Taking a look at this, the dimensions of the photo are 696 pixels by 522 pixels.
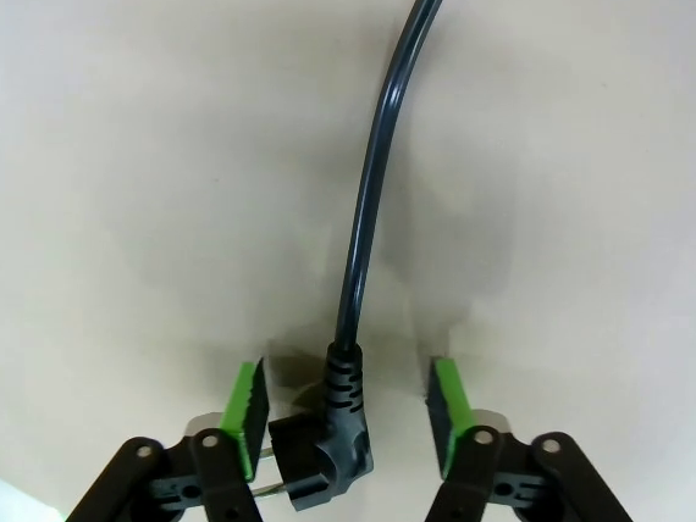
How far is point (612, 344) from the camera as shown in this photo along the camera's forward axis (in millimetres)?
149

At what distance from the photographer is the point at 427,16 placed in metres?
0.108

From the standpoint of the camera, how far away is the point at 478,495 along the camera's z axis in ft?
0.266

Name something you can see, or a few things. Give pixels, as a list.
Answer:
- cable (368, 203)

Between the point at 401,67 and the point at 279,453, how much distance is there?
0.128 meters

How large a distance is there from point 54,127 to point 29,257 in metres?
0.057

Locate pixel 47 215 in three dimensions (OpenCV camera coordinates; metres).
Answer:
(-0.114, -0.018, 0.141)

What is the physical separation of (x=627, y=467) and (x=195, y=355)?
0.211m

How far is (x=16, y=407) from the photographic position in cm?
18.4

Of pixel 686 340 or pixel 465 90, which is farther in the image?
pixel 686 340

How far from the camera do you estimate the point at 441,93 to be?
0.398ft

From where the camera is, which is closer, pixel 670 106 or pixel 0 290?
pixel 670 106

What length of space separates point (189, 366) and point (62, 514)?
194mm

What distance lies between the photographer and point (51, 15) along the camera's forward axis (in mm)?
113

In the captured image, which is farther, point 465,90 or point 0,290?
point 0,290

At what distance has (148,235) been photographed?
0.142 meters

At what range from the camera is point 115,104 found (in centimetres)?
12.6

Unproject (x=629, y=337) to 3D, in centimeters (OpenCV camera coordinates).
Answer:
(11.0, 3.0, 14.8)
